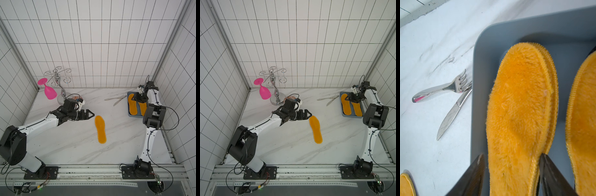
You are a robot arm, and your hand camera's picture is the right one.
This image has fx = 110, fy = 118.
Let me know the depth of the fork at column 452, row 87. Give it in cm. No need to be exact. 19
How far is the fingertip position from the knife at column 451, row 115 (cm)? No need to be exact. 15
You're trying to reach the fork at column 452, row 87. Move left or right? left
